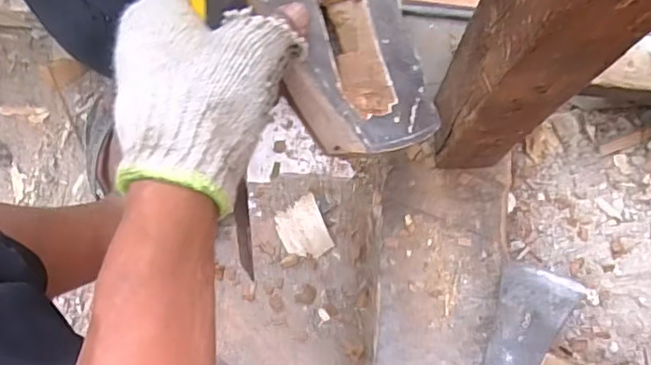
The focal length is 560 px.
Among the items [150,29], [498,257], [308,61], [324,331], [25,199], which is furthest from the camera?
[25,199]

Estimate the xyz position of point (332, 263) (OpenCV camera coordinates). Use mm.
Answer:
(7, 82, 561)

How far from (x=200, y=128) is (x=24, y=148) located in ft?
1.663

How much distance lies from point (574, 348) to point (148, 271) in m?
0.457

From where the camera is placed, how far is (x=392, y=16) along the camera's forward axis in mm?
372

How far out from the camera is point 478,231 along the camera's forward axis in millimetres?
483

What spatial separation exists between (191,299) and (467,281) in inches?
11.29

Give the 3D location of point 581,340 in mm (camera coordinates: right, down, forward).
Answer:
(251, 155, 544)

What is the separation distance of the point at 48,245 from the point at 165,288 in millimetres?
198

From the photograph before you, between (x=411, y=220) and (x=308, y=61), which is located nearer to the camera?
(x=308, y=61)

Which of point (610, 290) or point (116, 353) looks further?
point (610, 290)

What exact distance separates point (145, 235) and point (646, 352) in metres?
0.516

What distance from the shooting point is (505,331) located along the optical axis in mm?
442

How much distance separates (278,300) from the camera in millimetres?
559

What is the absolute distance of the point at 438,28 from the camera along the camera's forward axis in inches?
20.70

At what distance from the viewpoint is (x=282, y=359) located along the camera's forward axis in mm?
539

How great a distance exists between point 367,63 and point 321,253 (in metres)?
0.253

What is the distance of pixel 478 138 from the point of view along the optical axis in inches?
15.74

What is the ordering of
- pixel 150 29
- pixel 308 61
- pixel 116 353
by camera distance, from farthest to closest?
pixel 308 61 > pixel 150 29 > pixel 116 353

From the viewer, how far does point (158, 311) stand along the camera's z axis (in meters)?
0.240

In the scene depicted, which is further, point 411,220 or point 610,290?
point 610,290

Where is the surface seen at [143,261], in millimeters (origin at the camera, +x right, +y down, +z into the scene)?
(-78, 34, 239)

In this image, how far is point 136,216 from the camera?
0.242 meters
